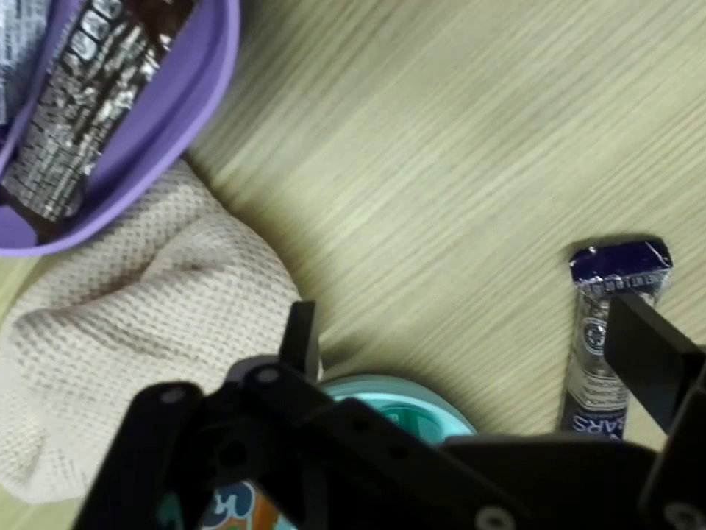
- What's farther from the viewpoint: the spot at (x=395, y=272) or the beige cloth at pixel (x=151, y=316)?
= spot at (x=395, y=272)
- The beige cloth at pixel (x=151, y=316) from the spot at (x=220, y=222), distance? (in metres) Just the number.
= 0.047
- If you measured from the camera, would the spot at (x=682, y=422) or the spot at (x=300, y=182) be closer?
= spot at (x=682, y=422)
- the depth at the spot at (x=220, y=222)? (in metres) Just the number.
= 0.227
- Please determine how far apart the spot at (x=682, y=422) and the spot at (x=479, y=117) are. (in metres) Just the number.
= 0.165
